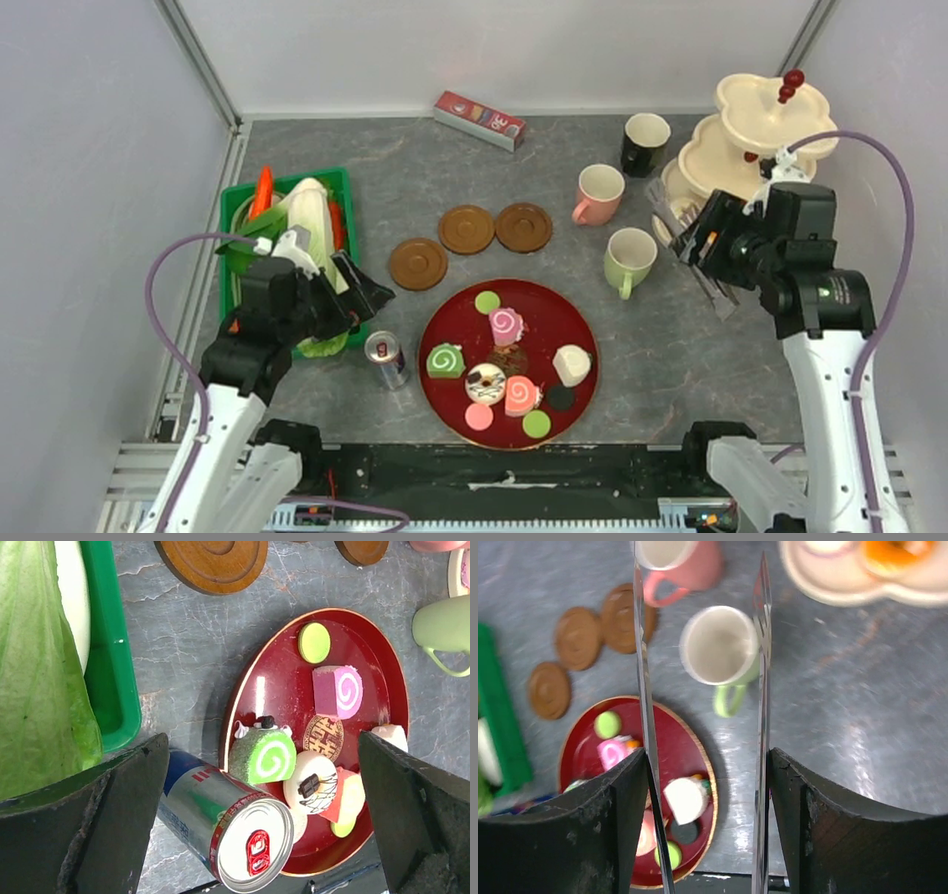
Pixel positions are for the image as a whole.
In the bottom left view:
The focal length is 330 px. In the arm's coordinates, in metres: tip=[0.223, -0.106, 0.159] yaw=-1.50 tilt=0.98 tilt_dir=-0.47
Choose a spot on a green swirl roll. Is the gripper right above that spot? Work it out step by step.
Green swirl roll: at (263, 755)
Where the gripper would land: (152, 710)
Offset right in the image ≈ 0.086 m
Offset up in the image ≈ -0.044 m
Image right, in the arm's axes = (cos(yaw), sin(yaw)) = (cos(-1.50), sin(-1.50)) = (0.071, -0.997)
Image up, in the arm's axes = (-sin(yaw), cos(yaw)) = (0.997, 0.071)
Move = offset right · image right + offset up · image up = 0.086 · (0.071, -0.997) + (-0.044) · (0.997, 0.071) = (-0.038, -0.089) m
New position = tip + move = (0.223, -0.106) + (-0.038, -0.089) = (0.185, -0.195) m
Distance to move = √((-0.038)² + (-0.089)²) = 0.097 m
Lined up (within 0.02 m)? 0.097 ≥ 0.02, so no
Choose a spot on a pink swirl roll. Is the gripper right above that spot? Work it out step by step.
Pink swirl roll: at (338, 691)
Where the gripper would land: (152, 710)
Offset right in the image ≈ 0.185 m
Offset up in the image ≈ 0.011 m
Image right, in the arm's axes = (cos(yaw), sin(yaw)) = (cos(-1.50), sin(-1.50)) = (0.071, -0.997)
Image up, in the arm's axes = (-sin(yaw), cos(yaw)) = (0.997, 0.071)
Move = offset right · image right + offset up · image up = 0.185 · (0.071, -0.997) + 0.011 · (0.997, 0.071) = (0.024, -0.184) m
New position = tip + move = (0.223, -0.106) + (0.024, -0.184) = (0.247, -0.290) m
Distance to move = √(0.024² + (-0.184)²) = 0.186 m
Lined up (within 0.02 m)? 0.186 ≥ 0.02, so no
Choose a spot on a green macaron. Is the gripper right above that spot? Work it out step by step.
Green macaron: at (314, 643)
Where the gripper would land: (152, 710)
Offset right in the image ≈ 0.174 m
Offset up in the image ≈ 0.063 m
Image right, in the arm's axes = (cos(yaw), sin(yaw)) = (cos(-1.50), sin(-1.50)) = (0.071, -0.997)
Image up, in the arm's axes = (-sin(yaw), cos(yaw)) = (0.997, 0.071)
Move = offset right · image right + offset up · image up = 0.174 · (0.071, -0.997) + 0.063 · (0.997, 0.071) = (0.075, -0.169) m
New position = tip + move = (0.223, -0.106) + (0.075, -0.169) = (0.298, -0.275) m
Distance to move = √(0.075² + (-0.169)²) = 0.185 m
Lined up (within 0.02 m)? 0.185 ≥ 0.02, so no
